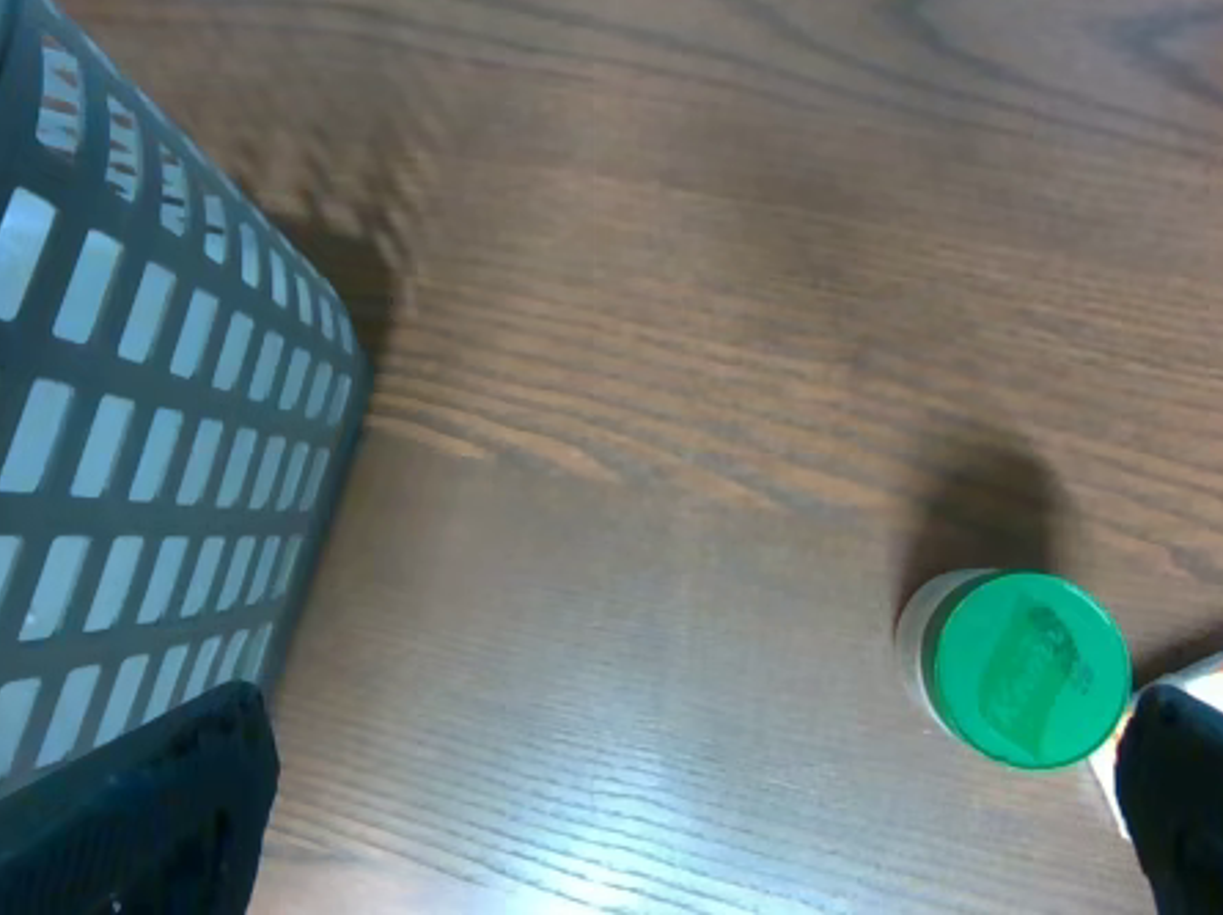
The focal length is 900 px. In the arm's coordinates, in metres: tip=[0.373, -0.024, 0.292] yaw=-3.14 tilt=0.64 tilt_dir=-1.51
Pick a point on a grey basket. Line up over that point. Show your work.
Grey basket: pixel (92, 380)
Where the gripper would land: (715, 624)
Error right in the picture ≈ -0.146 m
Error up in the picture ≈ 0.062 m
Picture right, in the arm's axes = (cos(yaw), sin(yaw)) = (cos(-3.14), sin(-3.14)) = (-1.000, -0.002)
Picture up, in the arm's axes = (-sin(yaw), cos(yaw)) = (0.002, -1.000)
Move = error right × picture right + error up × picture up = -0.146 × (-1.000, -0.002) + 0.062 × (0.002, -1.000) = (0.146, -0.062) m
Target = tip + move = (0.373, -0.024) + (0.146, -0.062) = (0.519, -0.086) m
Length of the move = √(0.146² + (-0.062)²) = 0.159 m
Lined up before the move (within 0.02 m)? 0.159 ≥ 0.02, so no
